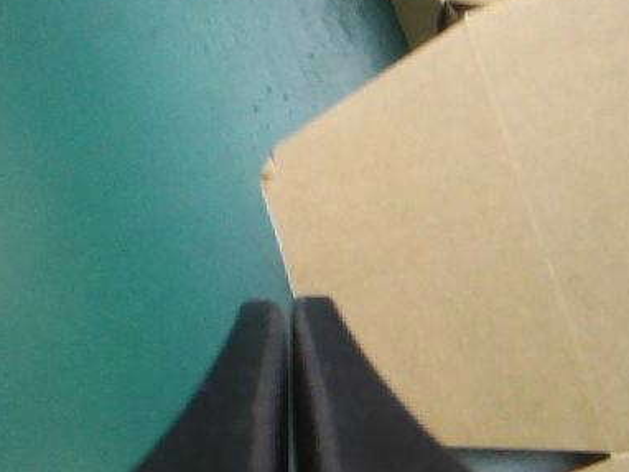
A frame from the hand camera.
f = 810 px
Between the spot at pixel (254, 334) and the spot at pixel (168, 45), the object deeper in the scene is the spot at pixel (168, 45).
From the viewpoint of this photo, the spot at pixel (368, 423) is 9 cm away.
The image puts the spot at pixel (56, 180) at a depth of 40 cm.
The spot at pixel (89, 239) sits 39 cm from the camera.
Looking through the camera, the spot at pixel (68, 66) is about 41 cm away.
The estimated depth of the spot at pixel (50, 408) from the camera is 37 cm.
